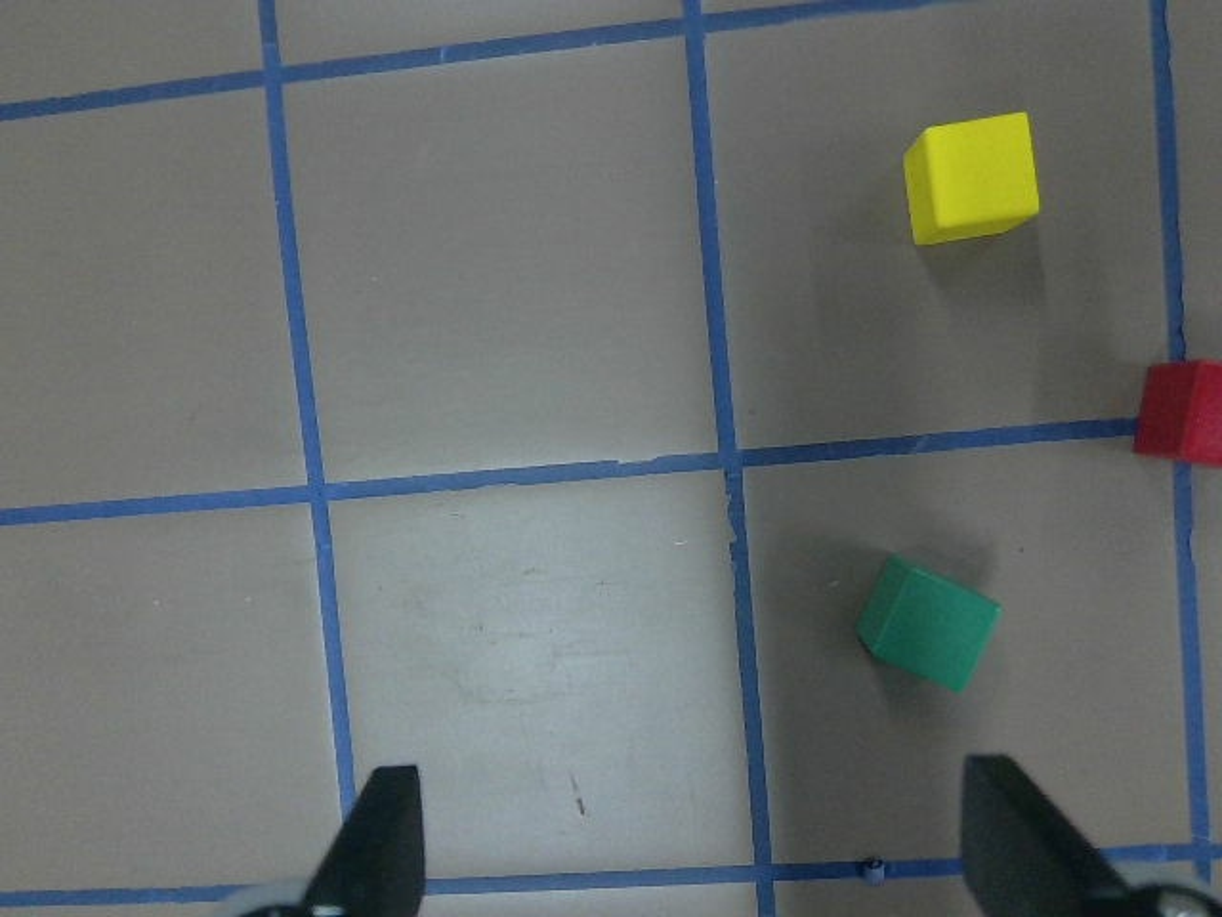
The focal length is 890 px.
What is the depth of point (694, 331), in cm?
49.0
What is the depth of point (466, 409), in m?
0.503
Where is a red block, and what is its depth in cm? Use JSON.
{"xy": [1180, 402], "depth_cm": 43.6}
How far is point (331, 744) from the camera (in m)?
0.520
